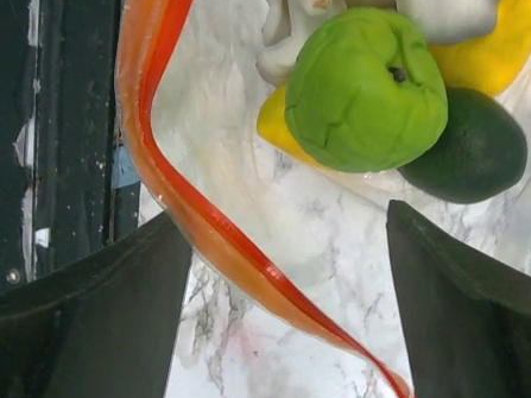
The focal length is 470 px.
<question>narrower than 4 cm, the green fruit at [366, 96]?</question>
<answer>No</answer>
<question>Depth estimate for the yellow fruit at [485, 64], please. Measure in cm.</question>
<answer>Approx. 22.2 cm</answer>
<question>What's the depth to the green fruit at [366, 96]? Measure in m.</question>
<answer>Approx. 0.169 m</answer>
